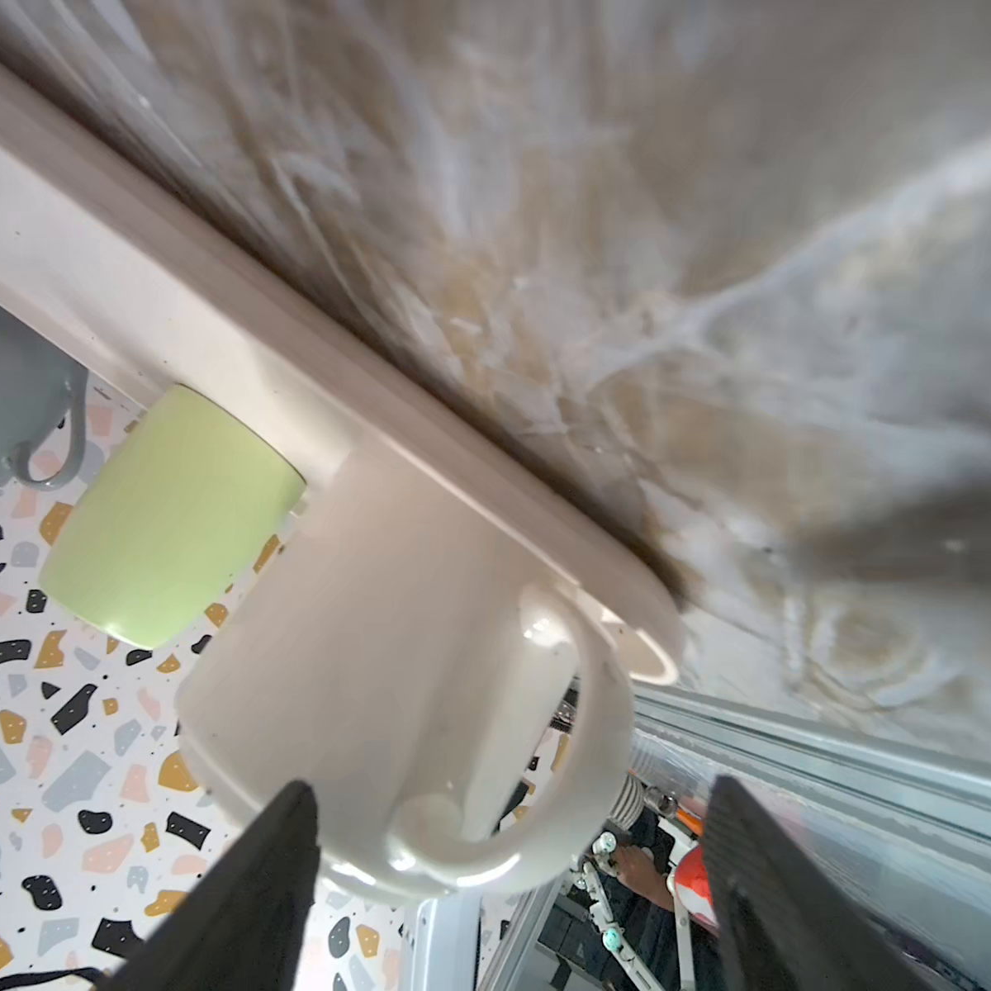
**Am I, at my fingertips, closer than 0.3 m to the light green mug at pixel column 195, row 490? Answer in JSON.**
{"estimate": true}

